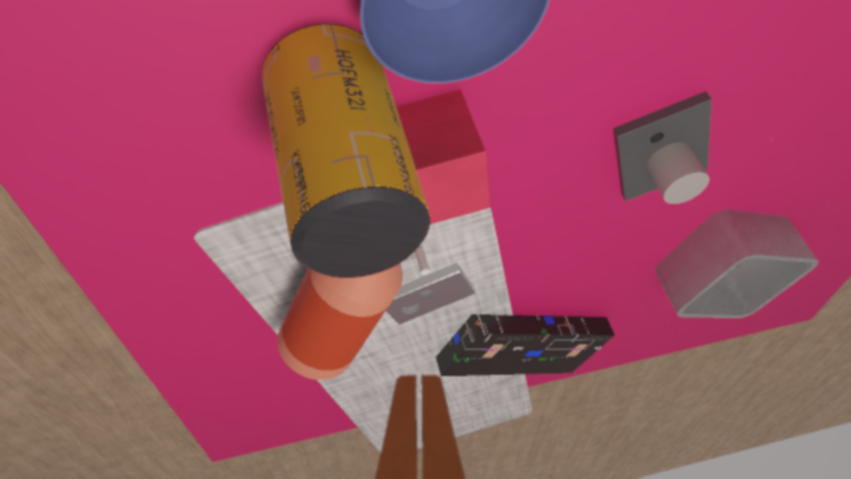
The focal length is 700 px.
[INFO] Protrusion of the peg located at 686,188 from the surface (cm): 3.0
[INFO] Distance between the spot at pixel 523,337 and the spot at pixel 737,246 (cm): 20.8
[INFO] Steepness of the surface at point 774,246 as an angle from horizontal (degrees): 90
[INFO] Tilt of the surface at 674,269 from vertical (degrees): 0
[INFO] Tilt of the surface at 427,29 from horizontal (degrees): 50
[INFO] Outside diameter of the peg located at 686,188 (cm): 3.4
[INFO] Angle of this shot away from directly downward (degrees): 56
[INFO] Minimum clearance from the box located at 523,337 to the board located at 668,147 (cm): 17.7
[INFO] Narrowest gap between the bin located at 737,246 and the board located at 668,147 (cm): 8.8
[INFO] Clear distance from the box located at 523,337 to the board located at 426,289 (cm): 4.8
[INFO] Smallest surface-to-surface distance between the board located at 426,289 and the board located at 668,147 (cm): 14.4
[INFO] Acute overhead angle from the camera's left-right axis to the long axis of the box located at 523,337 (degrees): 25
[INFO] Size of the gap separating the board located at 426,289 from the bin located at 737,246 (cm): 19.2
